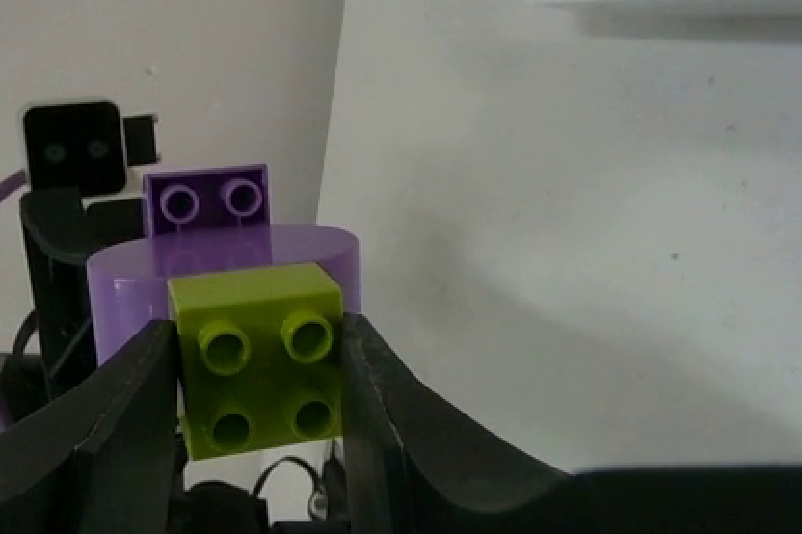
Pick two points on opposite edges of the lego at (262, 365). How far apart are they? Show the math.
Real size ≈ 3.3 cm
Opposite edges: (252, 268), (271, 446)
Size in the image = √((271 - 252)² + (446 - 268)²) = 179 px
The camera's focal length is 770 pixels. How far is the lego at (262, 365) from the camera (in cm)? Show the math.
Depth = focal length · real size / size in the image = 770 · 3.3 / 179 = 14.2 cm
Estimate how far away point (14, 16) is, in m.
0.696
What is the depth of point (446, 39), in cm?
47.5
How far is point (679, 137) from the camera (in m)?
0.276
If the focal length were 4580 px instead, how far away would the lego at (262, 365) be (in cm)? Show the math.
Depth = focal length · real size / size in the image = 4580 · 3.3 / 179 = 84.4 cm
